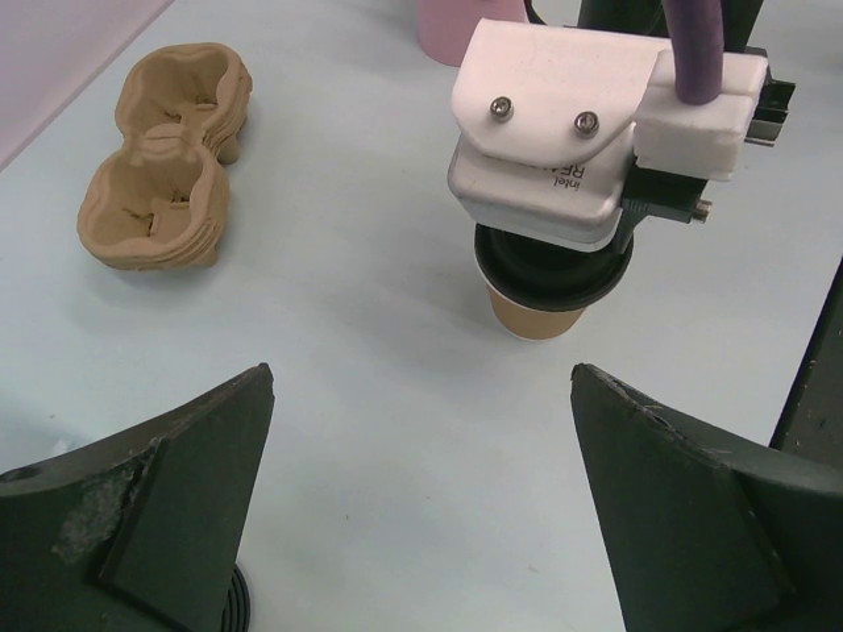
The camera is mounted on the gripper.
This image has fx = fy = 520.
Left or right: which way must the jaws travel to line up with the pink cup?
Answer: In the photo, the pink cup is found to the right of the gripper.
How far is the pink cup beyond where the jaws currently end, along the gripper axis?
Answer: Measured along the approach axis, the fingertips are short of the pink cup by 15.9 in.
